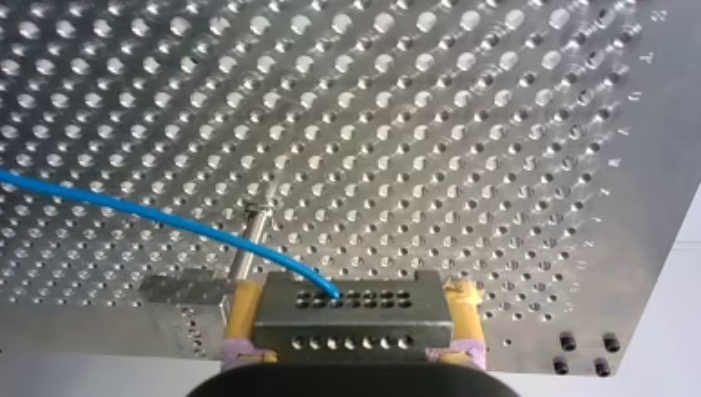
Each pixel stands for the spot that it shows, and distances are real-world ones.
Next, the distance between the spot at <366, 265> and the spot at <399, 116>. 113 mm
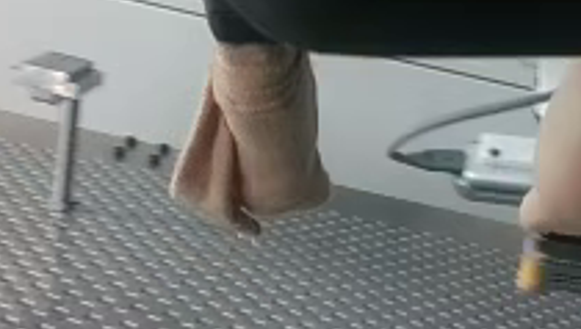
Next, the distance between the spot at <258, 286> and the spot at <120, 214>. 129 mm
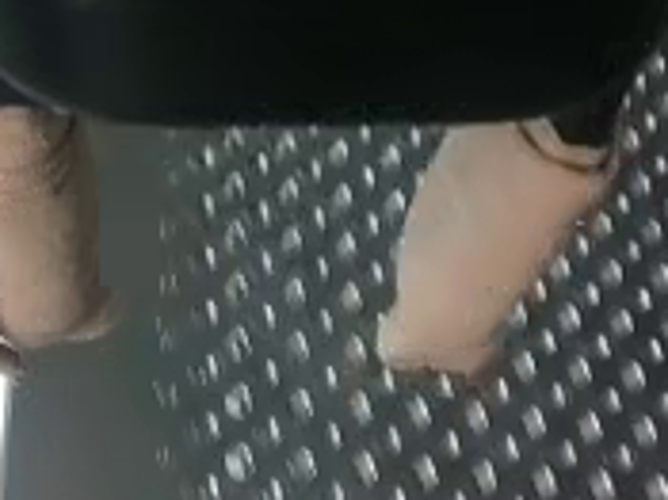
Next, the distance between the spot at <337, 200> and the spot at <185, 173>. 56 mm
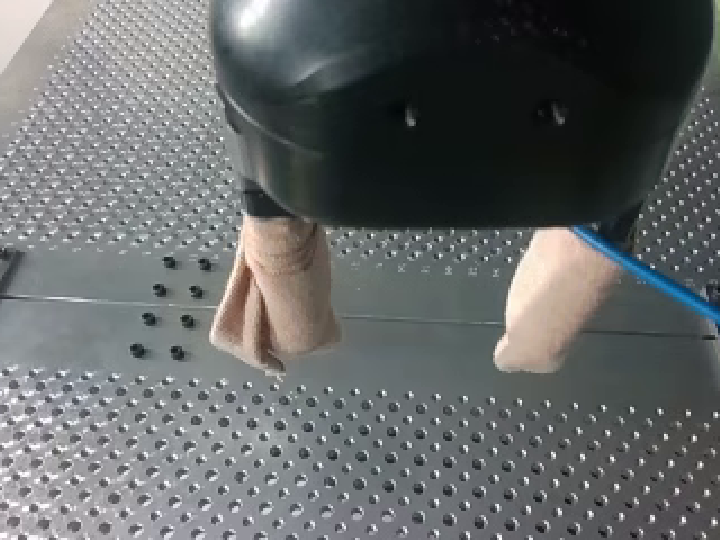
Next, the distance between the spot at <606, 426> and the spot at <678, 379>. 73 mm
